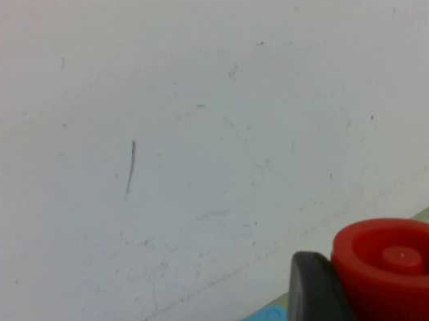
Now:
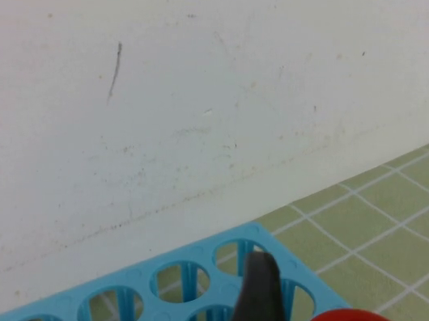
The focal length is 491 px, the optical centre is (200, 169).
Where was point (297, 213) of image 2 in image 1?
hidden
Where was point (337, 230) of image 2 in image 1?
hidden
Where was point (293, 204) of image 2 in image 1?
hidden
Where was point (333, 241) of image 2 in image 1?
hidden
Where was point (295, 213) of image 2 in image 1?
hidden
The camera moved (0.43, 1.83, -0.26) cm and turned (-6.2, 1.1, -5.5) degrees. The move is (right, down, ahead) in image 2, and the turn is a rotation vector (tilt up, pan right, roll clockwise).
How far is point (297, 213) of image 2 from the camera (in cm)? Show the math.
In image 1: hidden, so can't triangulate
Depth by eye: about 35.5 cm
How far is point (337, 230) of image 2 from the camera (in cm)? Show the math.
In image 1: hidden, so can't triangulate
Depth by eye: about 33.7 cm
